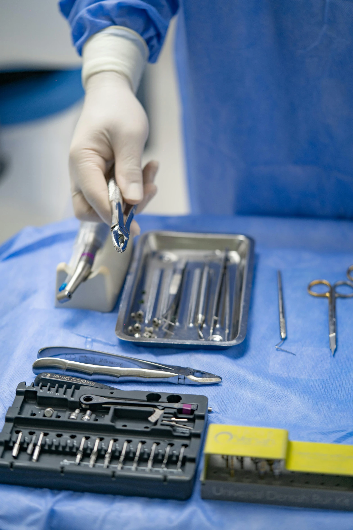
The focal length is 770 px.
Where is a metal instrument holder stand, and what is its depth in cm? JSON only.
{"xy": [99, 279], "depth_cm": 83.7}
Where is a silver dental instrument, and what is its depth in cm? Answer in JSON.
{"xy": [114, 367], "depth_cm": 76.4}
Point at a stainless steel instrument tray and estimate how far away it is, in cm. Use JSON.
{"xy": [189, 273], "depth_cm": 91.2}
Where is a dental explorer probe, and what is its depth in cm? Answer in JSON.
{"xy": [282, 316], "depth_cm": 83.0}
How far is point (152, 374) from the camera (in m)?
0.75
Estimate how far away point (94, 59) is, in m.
0.88
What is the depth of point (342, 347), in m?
0.79
